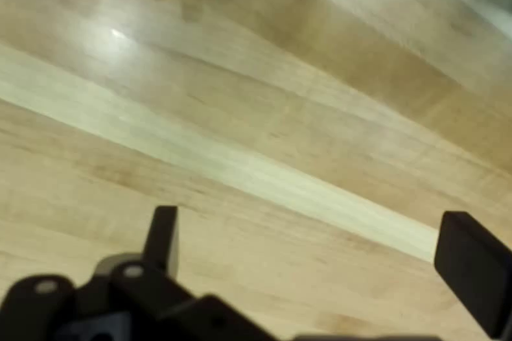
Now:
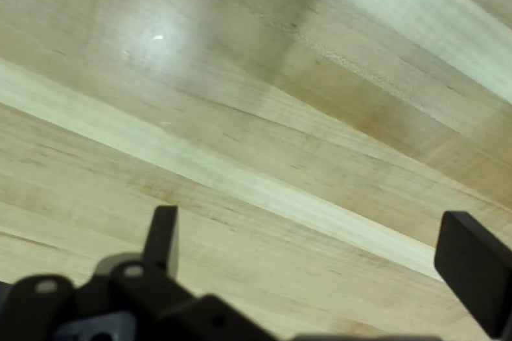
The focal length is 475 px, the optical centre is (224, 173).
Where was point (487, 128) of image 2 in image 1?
[492, 77]
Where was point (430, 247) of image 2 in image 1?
[426, 227]
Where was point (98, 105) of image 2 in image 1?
[30, 62]
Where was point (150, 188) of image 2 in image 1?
[103, 169]
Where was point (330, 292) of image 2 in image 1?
[314, 284]
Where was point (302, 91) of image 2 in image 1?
[282, 36]
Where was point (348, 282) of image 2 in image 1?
[334, 270]
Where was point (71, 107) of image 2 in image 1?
out of view
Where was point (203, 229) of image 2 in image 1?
hidden
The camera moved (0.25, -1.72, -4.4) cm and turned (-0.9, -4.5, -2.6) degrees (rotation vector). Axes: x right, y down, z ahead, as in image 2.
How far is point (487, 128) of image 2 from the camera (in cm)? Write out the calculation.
In image 1: (492, 77)
Lens distortion: small
With the camera's turn undone = (492, 77) rotated by (0.9, 4.5, 2.6) degrees = (549, 78)
Parallax in x = 549 - 487 = 62 px
Pixels from centre = 549 - 224 = 325 px
Depth = (focal length · move right - pixels from centre · move ahead) / parallax = (475 · 0.25 - 325 · (-4.4)) / 62 = (118.75 - (-1430)) / 62 = 1548.75 / 62 = 25.0 cm
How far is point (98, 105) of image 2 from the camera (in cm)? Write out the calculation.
In image 1: (30, 62)
Lens distortion: small
With the camera's turn undone = (30, 62) rotated by (0.9, 4.5, 2.6) degrees = (77, 50)
Parallax in y = 50 - 105 = -55 px
Pixels from centre = 50 - 173 = -123 px
Depth = (focal length · move down - pixels from centre · move ahead) / parallax = (475 · (-1.72) - (-123) · (-4.4)) / (-55) = (-817 - 541.2) / (-55) = -1358.2 / (-55) = 24.7 cm
